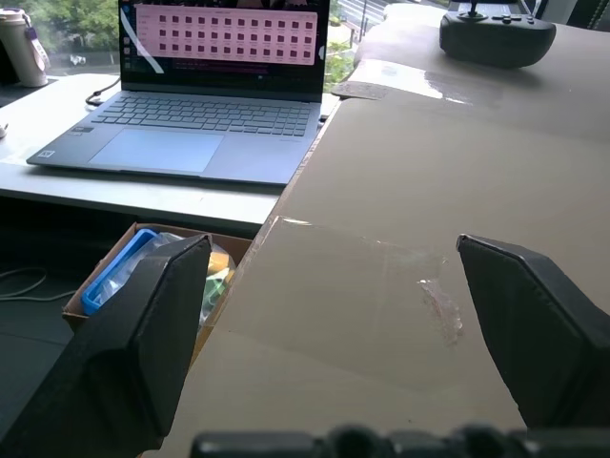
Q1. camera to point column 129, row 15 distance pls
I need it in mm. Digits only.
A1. 575

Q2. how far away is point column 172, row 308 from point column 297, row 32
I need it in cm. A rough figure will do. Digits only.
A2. 59

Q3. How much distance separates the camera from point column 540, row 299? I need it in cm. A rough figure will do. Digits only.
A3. 7

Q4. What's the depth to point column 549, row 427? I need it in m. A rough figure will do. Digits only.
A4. 0.07

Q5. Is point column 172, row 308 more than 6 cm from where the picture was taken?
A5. Yes

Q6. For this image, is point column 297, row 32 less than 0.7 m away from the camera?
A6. Yes

